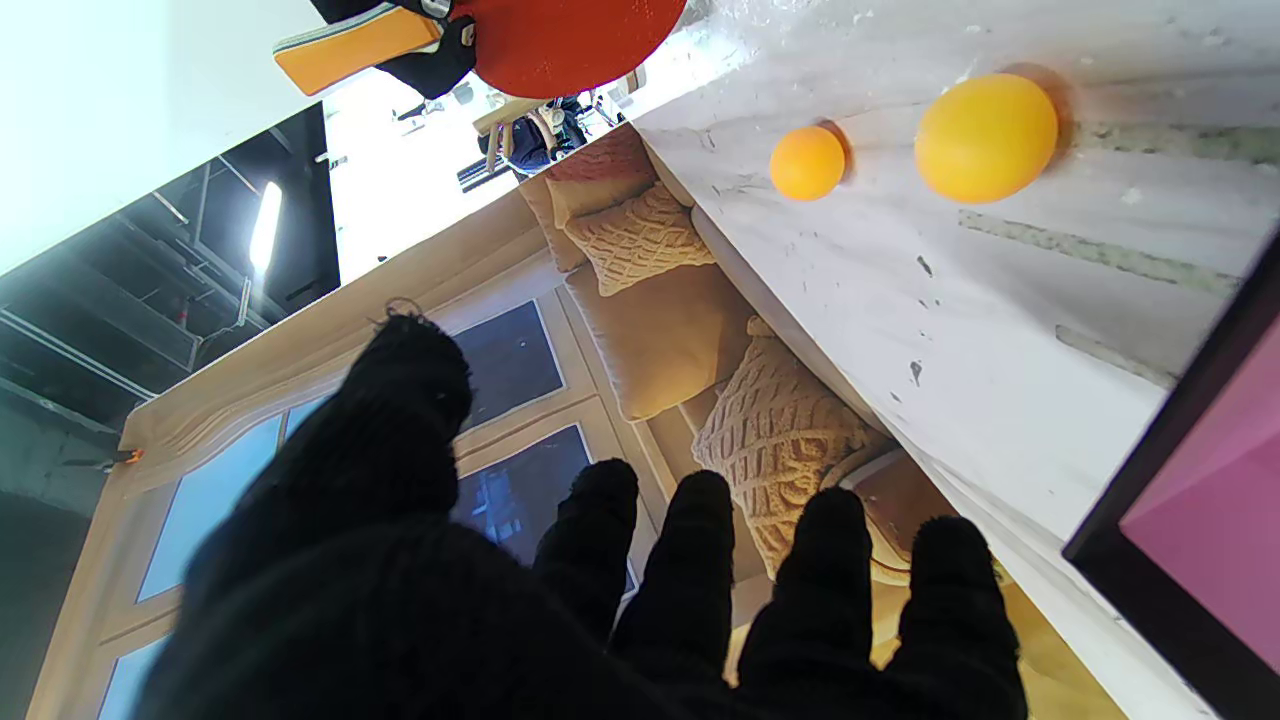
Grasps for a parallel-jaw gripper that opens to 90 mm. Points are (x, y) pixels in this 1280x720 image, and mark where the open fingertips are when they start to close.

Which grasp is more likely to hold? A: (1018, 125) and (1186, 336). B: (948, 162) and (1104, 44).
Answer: B

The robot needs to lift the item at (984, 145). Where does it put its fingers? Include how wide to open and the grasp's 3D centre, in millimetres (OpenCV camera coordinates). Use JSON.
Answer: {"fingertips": [[943, 73], [1048, 214]], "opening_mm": 61, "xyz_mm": [122, -76, 185]}

